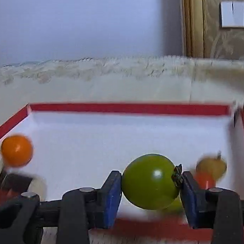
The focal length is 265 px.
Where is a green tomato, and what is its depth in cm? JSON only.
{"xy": [150, 181], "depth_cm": 12.9}
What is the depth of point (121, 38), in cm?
97.8
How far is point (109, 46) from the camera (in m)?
0.994
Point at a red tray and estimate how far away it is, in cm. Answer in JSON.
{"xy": [125, 109], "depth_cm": 35.2}
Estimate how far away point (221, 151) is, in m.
0.293
